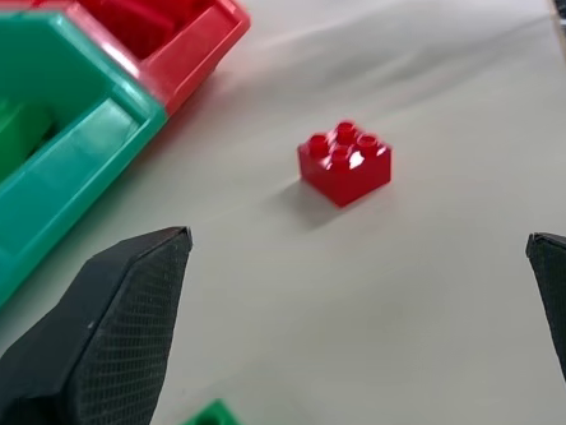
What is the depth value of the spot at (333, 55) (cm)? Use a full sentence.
The spot at (333, 55) sits 35 cm from the camera.
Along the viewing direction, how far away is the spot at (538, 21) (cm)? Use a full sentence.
In camera coordinates, the spot at (538, 21) has a depth of 36 cm.
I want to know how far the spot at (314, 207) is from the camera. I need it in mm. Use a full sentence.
From where the picture was taken, the spot at (314, 207) is about 236 mm away.
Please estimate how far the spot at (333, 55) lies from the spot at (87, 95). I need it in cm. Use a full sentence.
The direct distance between the spot at (333, 55) and the spot at (87, 95) works out to 17 cm.
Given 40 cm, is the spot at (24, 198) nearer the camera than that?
yes
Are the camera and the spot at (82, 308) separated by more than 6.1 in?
no
